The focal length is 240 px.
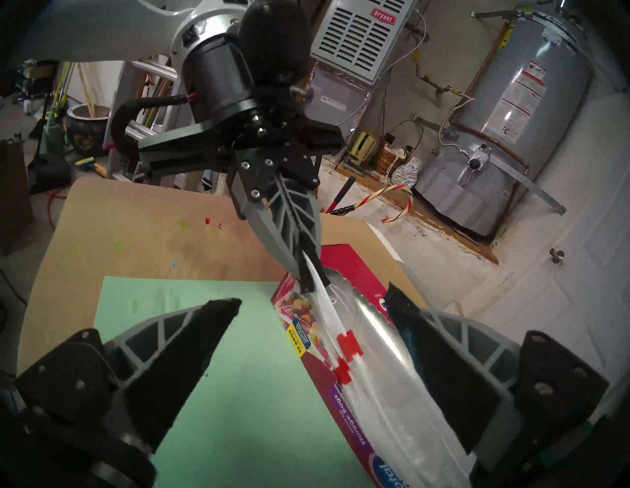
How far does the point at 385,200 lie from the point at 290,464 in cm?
127.5

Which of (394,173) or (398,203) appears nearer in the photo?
(398,203)

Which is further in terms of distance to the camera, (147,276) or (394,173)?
(394,173)

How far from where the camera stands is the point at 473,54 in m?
1.365

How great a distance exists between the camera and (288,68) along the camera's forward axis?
141 mm

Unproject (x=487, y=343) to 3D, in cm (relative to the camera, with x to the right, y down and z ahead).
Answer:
(5.4, 3.2, 6.6)

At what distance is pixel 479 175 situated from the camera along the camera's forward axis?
47.31 inches

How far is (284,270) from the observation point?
0.286m

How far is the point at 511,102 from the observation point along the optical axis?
1040 mm

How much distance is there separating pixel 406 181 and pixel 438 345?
162.6 centimetres

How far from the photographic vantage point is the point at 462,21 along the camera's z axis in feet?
4.247

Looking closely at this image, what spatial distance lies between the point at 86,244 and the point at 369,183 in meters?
1.299

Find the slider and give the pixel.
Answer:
(348, 342)

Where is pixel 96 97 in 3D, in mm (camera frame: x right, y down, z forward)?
(-1772, -1162, 1552)

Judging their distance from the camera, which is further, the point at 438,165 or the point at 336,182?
the point at 438,165

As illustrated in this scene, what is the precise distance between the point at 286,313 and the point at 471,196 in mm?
1407

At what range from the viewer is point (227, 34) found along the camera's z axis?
6.08 inches

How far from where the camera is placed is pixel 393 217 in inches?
48.84
